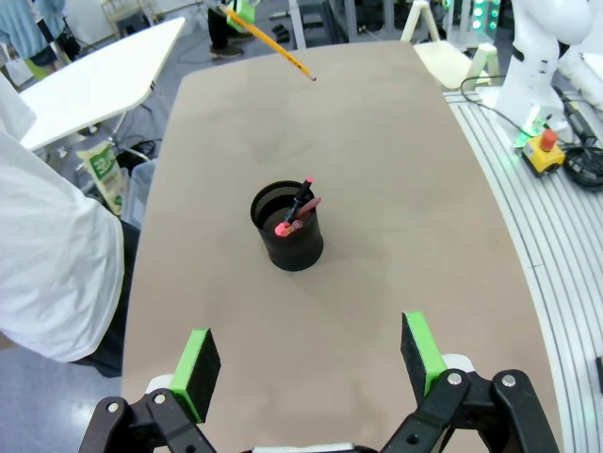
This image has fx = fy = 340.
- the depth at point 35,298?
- 17.6 in.
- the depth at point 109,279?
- 23.9 in.
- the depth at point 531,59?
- 22.1 in.
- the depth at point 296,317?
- 17.6 in.
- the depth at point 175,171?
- 24.5 in.
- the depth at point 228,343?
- 17.3 in.
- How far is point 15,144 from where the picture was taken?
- 16.3 in.
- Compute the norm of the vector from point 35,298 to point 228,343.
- 14.1 in.
